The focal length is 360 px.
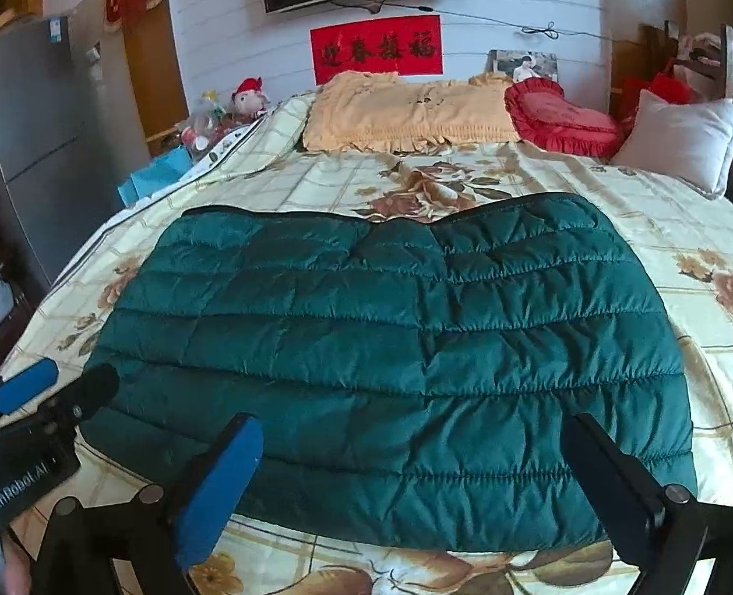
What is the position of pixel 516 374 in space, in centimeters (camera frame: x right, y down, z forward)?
(7.9, 4.1, 17.5)

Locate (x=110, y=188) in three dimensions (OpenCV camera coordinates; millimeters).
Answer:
(-1410, -603, 1535)

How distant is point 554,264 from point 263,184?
67.8 centimetres

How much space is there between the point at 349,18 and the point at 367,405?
55.63 inches

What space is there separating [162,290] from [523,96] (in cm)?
119.6

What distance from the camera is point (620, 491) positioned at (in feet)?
0.193

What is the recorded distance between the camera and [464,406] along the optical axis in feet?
0.562

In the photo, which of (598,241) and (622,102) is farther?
(622,102)

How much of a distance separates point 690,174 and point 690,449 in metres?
0.784

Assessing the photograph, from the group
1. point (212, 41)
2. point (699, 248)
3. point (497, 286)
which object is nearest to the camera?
point (497, 286)

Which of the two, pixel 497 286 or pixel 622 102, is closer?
pixel 497 286

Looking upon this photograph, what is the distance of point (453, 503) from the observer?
5.76 inches

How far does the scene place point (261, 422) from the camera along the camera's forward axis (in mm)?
177

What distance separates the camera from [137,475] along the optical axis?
236 millimetres

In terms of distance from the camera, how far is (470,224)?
0.955 ft

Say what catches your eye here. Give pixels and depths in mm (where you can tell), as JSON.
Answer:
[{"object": "bed cover", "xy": [726, 426]}, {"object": "plush toy", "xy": [248, 97], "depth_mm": 1216}, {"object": "green jacket", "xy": [405, 356], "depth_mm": 192}]

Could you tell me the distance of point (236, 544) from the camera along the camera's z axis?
0.189m

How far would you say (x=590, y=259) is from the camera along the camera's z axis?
21.2cm
